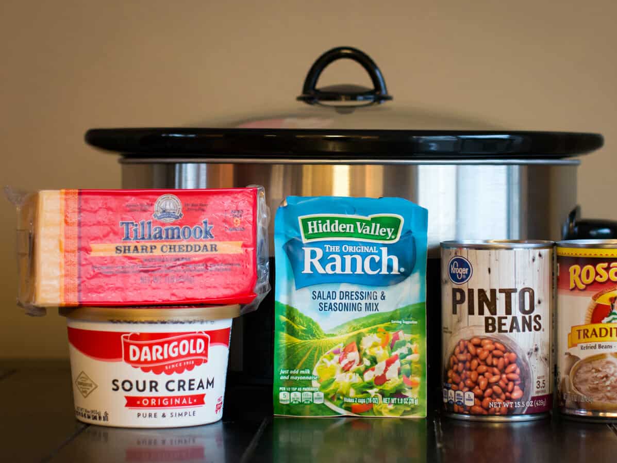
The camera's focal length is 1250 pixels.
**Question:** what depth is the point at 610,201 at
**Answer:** It's 1100 mm away.

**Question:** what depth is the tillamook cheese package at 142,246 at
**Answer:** It's 765 mm away.

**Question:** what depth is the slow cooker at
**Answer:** It's 841 mm away.

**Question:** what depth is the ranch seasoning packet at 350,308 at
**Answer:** It's 808 mm away.

